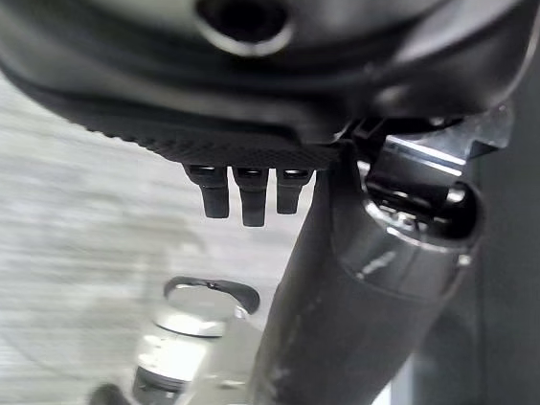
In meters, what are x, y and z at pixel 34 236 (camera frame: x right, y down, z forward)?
(-0.429, 0.064, 0.559)

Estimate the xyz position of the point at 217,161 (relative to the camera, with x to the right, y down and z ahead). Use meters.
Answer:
(-0.015, -0.012, 0.088)

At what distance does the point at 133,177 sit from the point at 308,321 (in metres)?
0.62

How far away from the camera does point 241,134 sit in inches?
2.49

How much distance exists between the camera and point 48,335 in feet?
1.79

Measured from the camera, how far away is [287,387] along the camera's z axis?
105 mm

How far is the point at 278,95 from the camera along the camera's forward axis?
5.3 cm

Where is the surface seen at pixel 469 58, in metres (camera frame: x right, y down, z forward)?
(0.030, -0.021, 0.042)

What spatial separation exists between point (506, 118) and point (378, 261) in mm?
41

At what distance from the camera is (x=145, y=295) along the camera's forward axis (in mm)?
602

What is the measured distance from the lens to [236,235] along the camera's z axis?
26.57 inches

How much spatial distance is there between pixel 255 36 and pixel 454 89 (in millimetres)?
33

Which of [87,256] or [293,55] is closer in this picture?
[293,55]

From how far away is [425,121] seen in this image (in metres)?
0.06

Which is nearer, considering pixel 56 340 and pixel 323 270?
pixel 323 270

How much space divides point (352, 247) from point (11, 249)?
0.68 metres

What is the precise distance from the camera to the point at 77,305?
0.56 meters

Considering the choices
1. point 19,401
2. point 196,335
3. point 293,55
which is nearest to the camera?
point 293,55

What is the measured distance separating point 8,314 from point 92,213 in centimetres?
22.0

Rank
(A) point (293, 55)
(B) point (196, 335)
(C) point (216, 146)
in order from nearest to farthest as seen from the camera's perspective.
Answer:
1. (A) point (293, 55)
2. (C) point (216, 146)
3. (B) point (196, 335)

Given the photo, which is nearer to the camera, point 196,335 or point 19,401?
point 196,335

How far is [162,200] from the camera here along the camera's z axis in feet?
2.08
